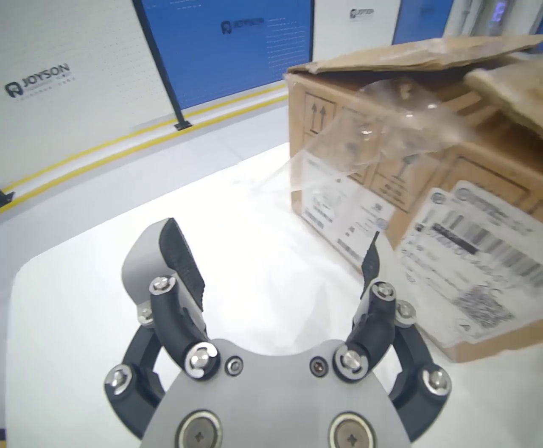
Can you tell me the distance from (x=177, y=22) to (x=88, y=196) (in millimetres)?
1372

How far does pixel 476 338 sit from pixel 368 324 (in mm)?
134

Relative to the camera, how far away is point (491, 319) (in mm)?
116

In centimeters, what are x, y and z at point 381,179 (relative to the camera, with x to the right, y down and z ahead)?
(7.1, -3.0, 13.7)

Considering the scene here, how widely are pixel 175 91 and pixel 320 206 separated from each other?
6.498ft

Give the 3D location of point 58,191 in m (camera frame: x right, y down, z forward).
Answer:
(-1.523, -0.223, 1.315)

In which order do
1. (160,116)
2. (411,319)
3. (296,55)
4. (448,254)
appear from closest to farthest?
(411,319), (448,254), (160,116), (296,55)

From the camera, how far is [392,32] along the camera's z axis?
2.418 meters

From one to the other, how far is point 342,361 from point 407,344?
0.033 metres

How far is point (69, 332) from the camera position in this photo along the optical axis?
0.197 m

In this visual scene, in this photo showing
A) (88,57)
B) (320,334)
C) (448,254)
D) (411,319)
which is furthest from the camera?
(88,57)

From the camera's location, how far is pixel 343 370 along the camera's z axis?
5.7cm

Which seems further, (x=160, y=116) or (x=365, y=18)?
(x=365, y=18)

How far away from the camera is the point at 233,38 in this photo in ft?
5.232

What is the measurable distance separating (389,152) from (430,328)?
0.152 m

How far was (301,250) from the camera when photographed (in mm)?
245

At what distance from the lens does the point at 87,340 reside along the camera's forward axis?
0.193 m

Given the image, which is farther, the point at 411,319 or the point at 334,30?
the point at 334,30

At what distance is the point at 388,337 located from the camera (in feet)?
0.219

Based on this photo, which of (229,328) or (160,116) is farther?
(160,116)

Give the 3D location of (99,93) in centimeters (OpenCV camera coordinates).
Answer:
(-127.3, -93.5, 135.2)

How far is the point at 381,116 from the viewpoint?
0.113m

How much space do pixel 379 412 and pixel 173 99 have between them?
2130mm
